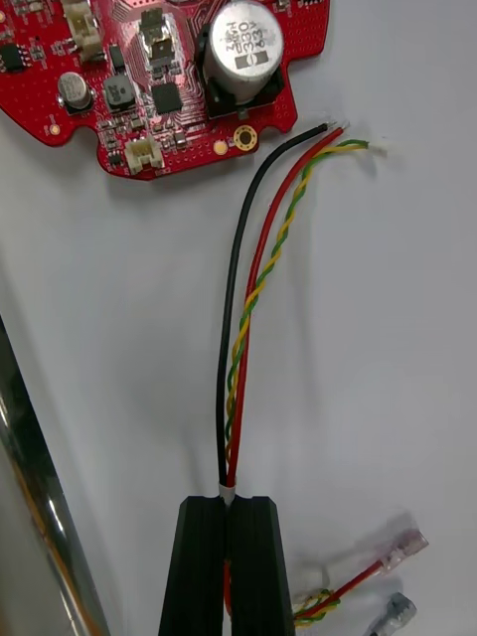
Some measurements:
I'd like the distance from the camera to the circuit board at pixel [169, 80]. Measure in millimeters.
Answer: 93
Give me the range from the camera to point [396, 240]. Measure in millimeters.
Answer: 111
Say how far the circuit board at pixel [169, 80] is from point [392, 518]. Measure in millimeters.
Answer: 147
Depth of point [392, 518] from the viewer? Measure in millimeters.
Answer: 131
